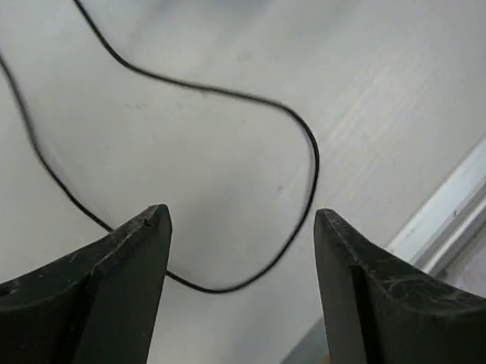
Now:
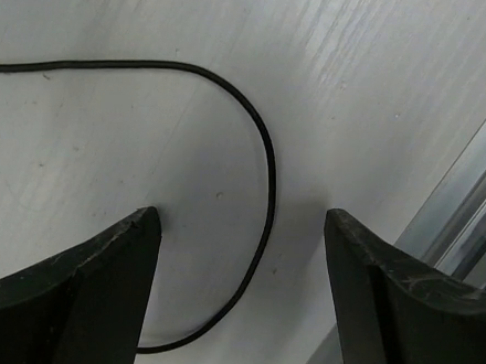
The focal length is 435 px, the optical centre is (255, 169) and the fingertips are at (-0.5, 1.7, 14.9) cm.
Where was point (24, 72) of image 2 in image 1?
[193, 89]
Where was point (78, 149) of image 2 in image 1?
[207, 138]
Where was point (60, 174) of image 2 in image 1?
[190, 150]
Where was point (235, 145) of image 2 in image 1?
[298, 158]
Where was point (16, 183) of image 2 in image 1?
[163, 150]
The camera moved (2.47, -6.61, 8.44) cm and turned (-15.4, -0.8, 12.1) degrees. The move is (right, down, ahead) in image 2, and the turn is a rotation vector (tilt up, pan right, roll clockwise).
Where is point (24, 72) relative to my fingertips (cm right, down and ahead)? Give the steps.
In image 1: (193, 89)
Lens distortion: small
Corrected for the turn = (193, 89) rotated by (15.4, 0.8, -12.1) degrees = (164, -24)
Parallax in x = 164 - 24 = 140 px
Pixels from centre = 164 - 255 = -91 px
Depth = (focal length * move right - pixels from centre * move ahead) / parallax = (435 * 2.47 - (-91) * 8.44) / 140 = (1074.45 - (-768.04)) / 140 = 1842.49 / 140 = 13.2 cm
Right of the camera = (x - centre x) * depth / focal length = (24 - 255) * 13.2 / 435 = -7.0 cm
Down from the camera = (y - centre y) * depth / focal length = (72 - 169) * 13.2 / 435 = -2.9 cm
From the fingertips = (right, down, depth) - fingertips = (-7.0, -2.9, 13.2) - (-0.5, 1.7, 14.9) = (-6.5, -4.6, -1.7) cm
Between the fingers? no
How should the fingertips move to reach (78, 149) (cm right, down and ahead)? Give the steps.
In image 1: (207, 138)
Lens distortion: small
Corrected for the turn = (207, 138) rotated by (15.4, 0.8, -12.1) degrees = (192, 27)
Parallax in y = 27 - 149 = -122 px
Pixels from centre = 27 - 169 = -142 px
Depth = (focal length * move down - pixels from centre * move ahead) / parallax = (435 * (-6.61) - (-142) * 8.44) / (-122) = (-2875.35 - (-1198.48)) / (-122) = -1676.87 / (-122) = 13.7 cm
Right of the camera = (x - centre x) * depth / focal length = (78 - 255) * 13.7 / 435 = -5.6 cm
Down from the camera = (y - centre y) * depth / focal length = (149 - 169) * 13.7 / 435 = -0.6 cm
From the fingertips = (right, down, depth) - fingertips = (-5.6, -0.6, 13.7) - (-0.5, 1.7, 14.9) = (-5.1, -2.3, -1.2) cm
Between the fingers? no
